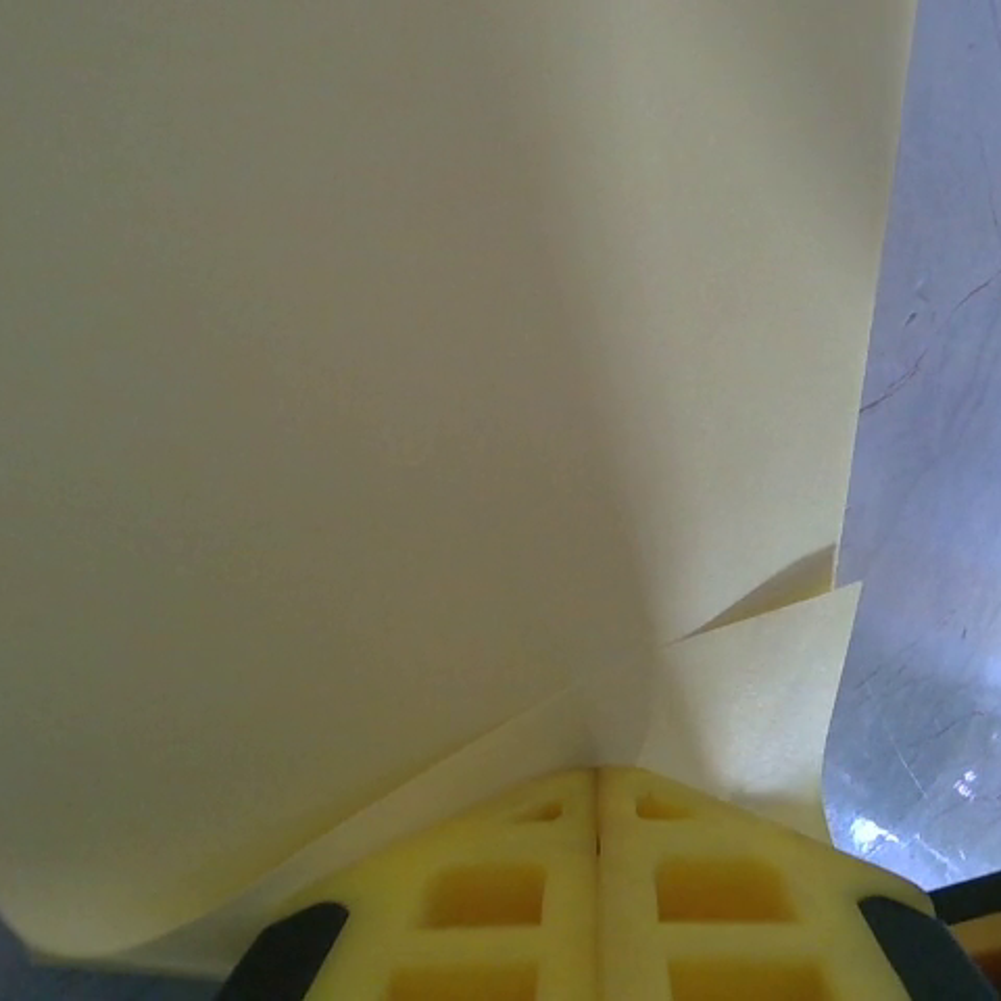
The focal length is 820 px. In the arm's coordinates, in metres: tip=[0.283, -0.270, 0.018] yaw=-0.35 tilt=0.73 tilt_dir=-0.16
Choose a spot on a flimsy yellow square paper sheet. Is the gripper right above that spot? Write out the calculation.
Flimsy yellow square paper sheet: pixel (351, 418)
Where the gripper would land: (585, 805)
Gap right in the image ≈ -0.024 m
Gap up in the image ≈ 0.050 m
Image right, in the arm's axes = (cos(yaw), sin(yaw)) = (cos(-0.35), sin(-0.35)) = (0.939, -0.343)
Image up, in the arm's axes = (-sin(yaw), cos(yaw)) = (0.343, 0.939)
Move = gap right · image right + gap up · image up = -0.024 · (0.939, -0.343) + 0.050 · (0.343, 0.939) = (-0.005, 0.055) m
Target = tip + move = (0.283, -0.270) + (-0.005, 0.055) = (0.278, -0.215) m
Length of the move = √((-0.005)² + 0.055²) = 0.055 m
Lined up (within 0.02 m)? 0.055 ≥ 0.02, so no
